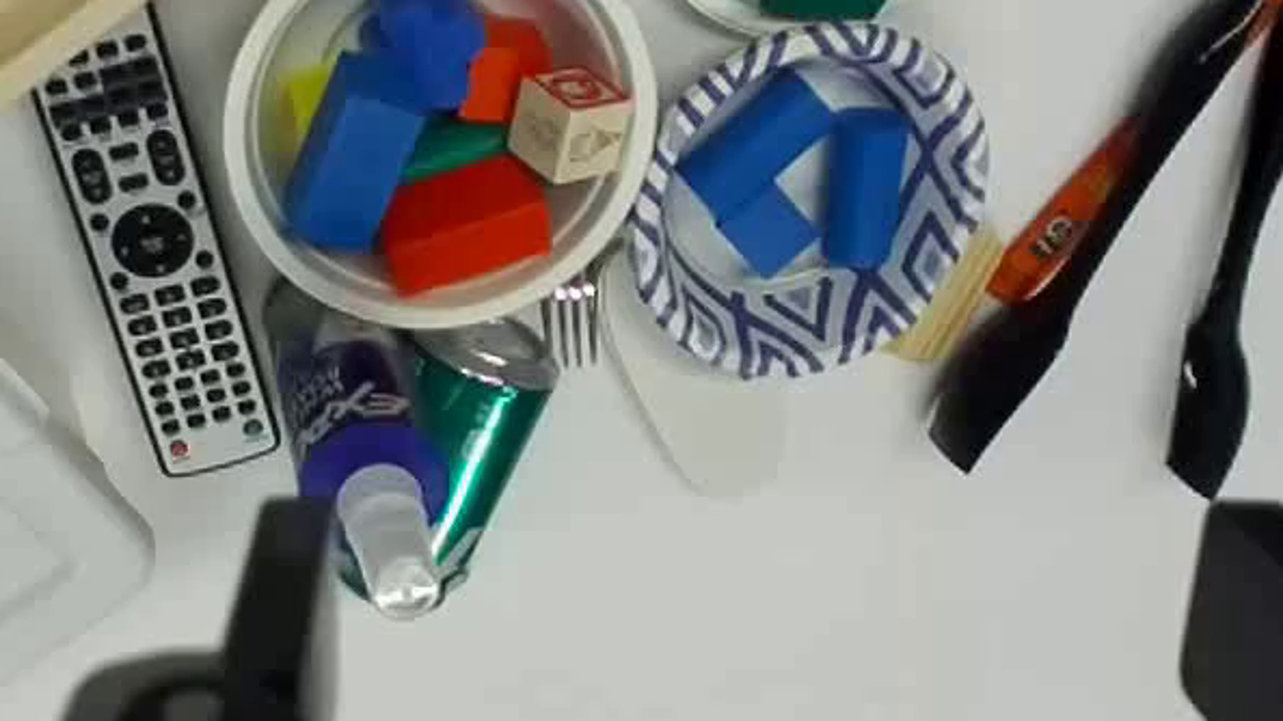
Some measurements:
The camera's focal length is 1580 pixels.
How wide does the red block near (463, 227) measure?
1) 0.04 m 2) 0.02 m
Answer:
1
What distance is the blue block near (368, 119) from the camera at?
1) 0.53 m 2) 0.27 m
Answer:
1
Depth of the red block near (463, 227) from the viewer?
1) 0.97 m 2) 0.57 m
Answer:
2
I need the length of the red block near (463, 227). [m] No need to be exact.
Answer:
0.06 m.
